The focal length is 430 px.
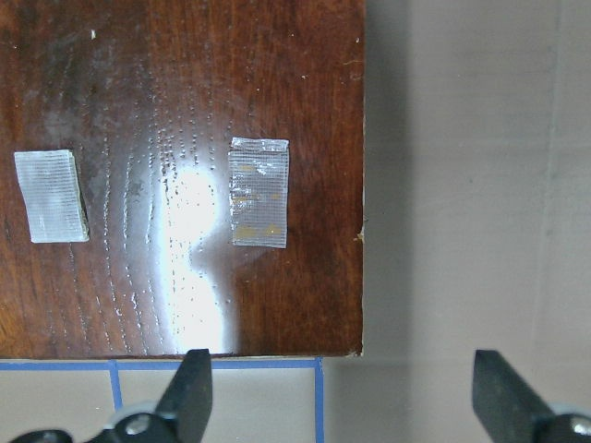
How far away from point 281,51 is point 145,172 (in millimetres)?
98

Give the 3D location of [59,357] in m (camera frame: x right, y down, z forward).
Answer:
(-0.147, 0.084, 0.261)

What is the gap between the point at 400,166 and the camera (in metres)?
0.43

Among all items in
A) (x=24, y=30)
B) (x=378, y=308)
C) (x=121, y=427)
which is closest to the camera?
(x=121, y=427)

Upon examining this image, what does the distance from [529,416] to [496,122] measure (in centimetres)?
37.3

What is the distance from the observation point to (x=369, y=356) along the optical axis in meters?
0.48

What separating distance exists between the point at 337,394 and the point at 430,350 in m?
0.12

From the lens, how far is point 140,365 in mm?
474

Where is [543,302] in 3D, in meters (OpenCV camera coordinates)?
(0.269, 0.090, 0.470)

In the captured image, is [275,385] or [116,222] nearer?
[116,222]

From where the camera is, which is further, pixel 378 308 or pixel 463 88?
pixel 378 308

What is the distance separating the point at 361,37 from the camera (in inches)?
8.52

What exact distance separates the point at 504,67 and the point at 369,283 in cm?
25.3

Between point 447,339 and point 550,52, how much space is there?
31.0 centimetres

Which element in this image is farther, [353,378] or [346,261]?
[353,378]

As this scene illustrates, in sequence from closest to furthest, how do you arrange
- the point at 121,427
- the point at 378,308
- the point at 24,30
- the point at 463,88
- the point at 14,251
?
the point at 121,427 < the point at 24,30 < the point at 14,251 < the point at 463,88 < the point at 378,308

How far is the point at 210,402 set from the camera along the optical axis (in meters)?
0.15

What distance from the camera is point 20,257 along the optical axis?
0.813 feet

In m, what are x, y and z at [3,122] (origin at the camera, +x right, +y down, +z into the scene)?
(-0.161, -0.054, 0.231)

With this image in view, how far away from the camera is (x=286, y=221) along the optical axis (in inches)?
9.41

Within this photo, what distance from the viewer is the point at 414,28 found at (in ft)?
1.33

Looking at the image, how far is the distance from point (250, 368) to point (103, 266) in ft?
0.91

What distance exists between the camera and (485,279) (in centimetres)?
46.0
